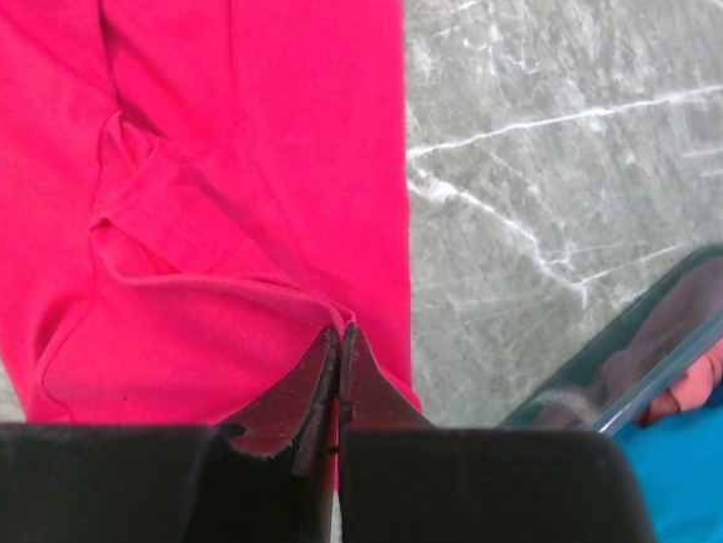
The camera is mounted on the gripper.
Input: How far does pixel column 199, row 14 sit from pixel column 716, row 392? Measure in cm.
Output: 36.2
Input: Could you check which is nearer to the camera, pixel column 373, row 382 or pixel column 199, row 14?
Output: pixel column 373, row 382
Input: the depth at pixel column 415, row 355? Measure in cm.
Output: 33.6
Input: which one closer to camera, pixel column 716, row 392 or pixel column 52, row 40?
Output: pixel column 52, row 40
Input: Distance from camera to pixel column 609, row 415: does it exceed 70 cm?
Output: No.
Input: Distance of pixel column 634, row 240 from the lens? Measure in cm.
Output: 36.5
Input: Distance between pixel column 373, row 382 and pixel column 609, row 415 please
Measure in cm.
Output: 25.2
